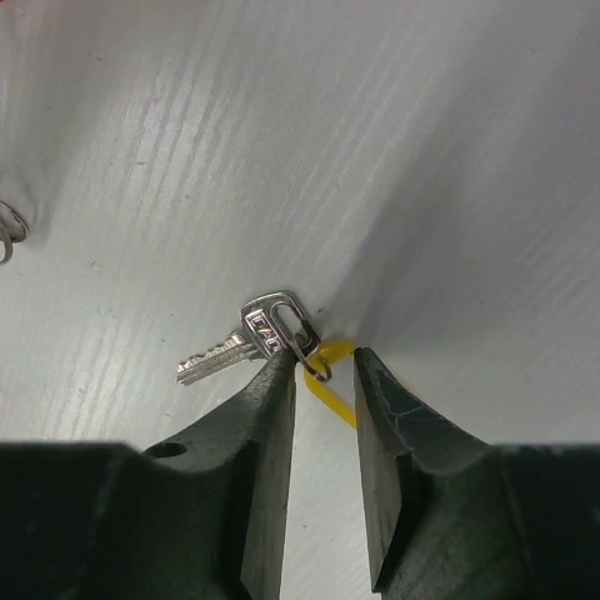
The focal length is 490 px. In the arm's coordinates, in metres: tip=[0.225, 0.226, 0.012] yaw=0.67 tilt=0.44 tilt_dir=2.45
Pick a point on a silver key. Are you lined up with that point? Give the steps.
Silver key: pixel (263, 336)
Spot straight below the gripper: (326, 349)
Offset right in the image ~ -0.020 m
Offset up in the image ~ 0.003 m
Image right, in the arm's axes = (cos(yaw), sin(yaw)) = (cos(0.67), sin(0.67)) = (0.784, 0.621)
Image up, in the arm's axes = (-sin(yaw), cos(yaw)) = (-0.621, 0.784)
Move = offset right * image right + offset up * image up = -0.020 * (0.784, 0.621) + 0.003 * (-0.621, 0.784) = (-0.018, -0.010) m
Target = tip + move = (0.225, 0.226) + (-0.018, -0.010) = (0.207, 0.216) m
Distance to move = sqrt((-0.018)**2 + (-0.010)**2) = 0.021 m
Lined up (within 0.02 m)? 0.021 >= 0.02, so no
